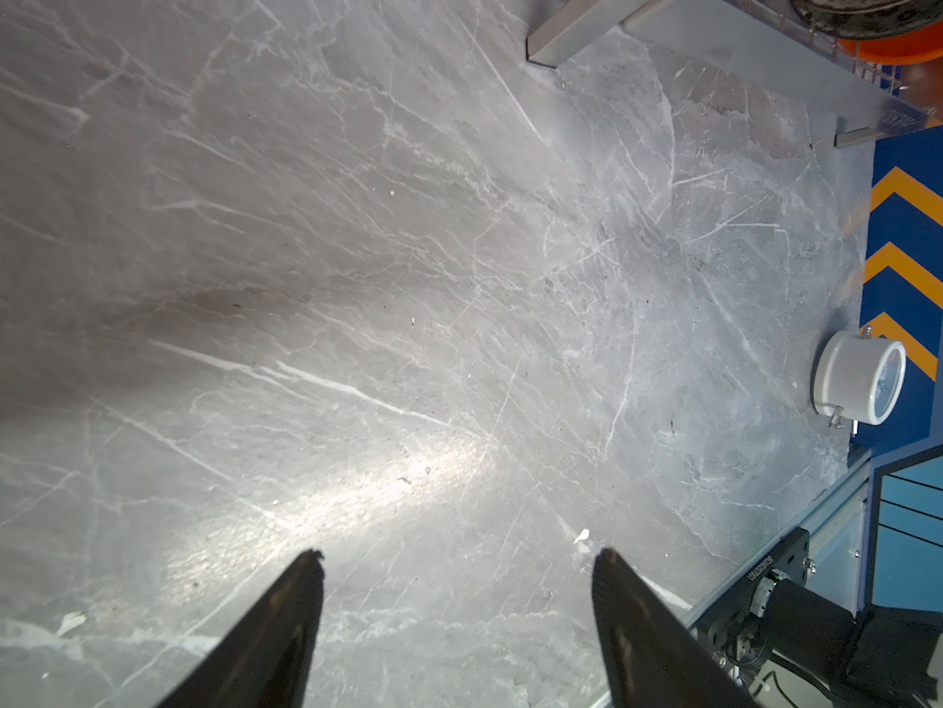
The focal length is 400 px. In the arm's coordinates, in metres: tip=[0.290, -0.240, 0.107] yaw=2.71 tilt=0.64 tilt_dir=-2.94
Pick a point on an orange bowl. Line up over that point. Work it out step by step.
Orange bowl: at (915, 48)
Going straight down, the gripper lands at: (353, 451)
Error right in the image ~ 0.360 m
Error up in the image ~ 0.217 m
Image right, in the arm's axes = (cos(yaw), sin(yaw)) = (cos(2.71), sin(2.71)) = (-0.908, 0.418)
Image up, in the arm's axes = (-sin(yaw), cos(yaw)) = (-0.418, -0.908)
Move = error right * image right + error up * image up = 0.360 * (-0.908, 0.418) + 0.217 * (-0.418, -0.908) = (-0.418, -0.047) m
New position = tip + move = (0.290, -0.240) + (-0.418, -0.047) = (-0.128, -0.287) m
Distance to move = sqrt((-0.418)**2 + (-0.047)**2) = 0.421 m
Lined up already (within 0.02 m)? 0.421 >= 0.02, so no
